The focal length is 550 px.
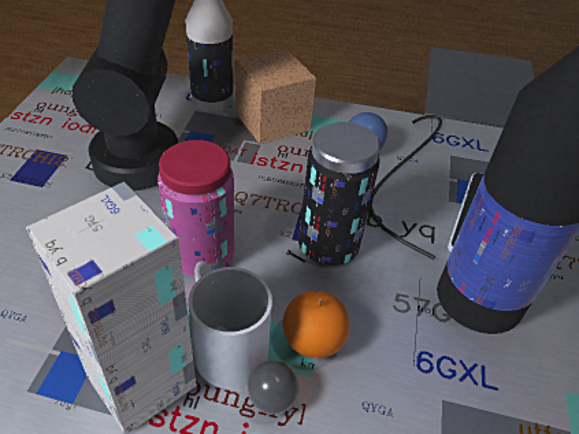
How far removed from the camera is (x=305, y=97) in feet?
2.401

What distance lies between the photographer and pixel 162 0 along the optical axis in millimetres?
526

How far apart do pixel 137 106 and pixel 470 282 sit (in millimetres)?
385

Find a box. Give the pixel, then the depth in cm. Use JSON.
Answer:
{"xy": [274, 95], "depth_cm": 70.3}

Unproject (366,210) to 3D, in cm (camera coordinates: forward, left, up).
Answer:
(55.8, -7.6, 0.7)

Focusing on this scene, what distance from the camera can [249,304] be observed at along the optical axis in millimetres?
508

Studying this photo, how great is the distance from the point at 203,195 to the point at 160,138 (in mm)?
221

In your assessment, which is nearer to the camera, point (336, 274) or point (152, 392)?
point (152, 392)

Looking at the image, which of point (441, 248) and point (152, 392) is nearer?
point (152, 392)

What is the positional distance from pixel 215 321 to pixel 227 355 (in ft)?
0.254

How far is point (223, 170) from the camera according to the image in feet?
1.649

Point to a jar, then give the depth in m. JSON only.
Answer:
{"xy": [338, 192], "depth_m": 0.522}

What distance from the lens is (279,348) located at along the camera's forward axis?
0.527m

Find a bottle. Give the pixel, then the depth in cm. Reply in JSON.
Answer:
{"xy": [210, 47], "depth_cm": 72.5}

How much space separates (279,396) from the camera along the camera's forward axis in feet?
1.485

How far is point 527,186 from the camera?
433 mm

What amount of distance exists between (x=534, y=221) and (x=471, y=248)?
0.072 meters

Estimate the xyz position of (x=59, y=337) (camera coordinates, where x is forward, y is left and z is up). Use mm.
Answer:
(517, 224, -117)

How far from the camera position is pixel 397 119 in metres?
0.808
